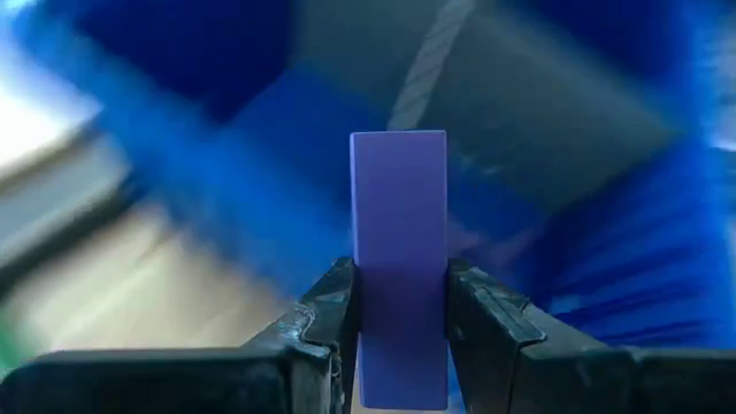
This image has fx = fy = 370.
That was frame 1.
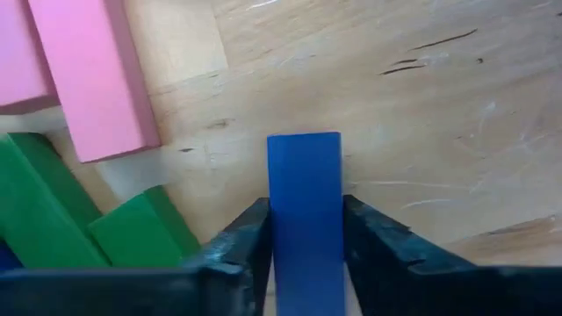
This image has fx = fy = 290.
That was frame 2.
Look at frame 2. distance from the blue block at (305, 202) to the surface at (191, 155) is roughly 4cm
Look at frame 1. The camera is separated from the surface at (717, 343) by 21cm.
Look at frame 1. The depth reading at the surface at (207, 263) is 35cm.
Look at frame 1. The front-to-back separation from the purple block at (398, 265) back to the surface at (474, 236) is 29cm.
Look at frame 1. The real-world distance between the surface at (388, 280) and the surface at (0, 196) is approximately 39cm.
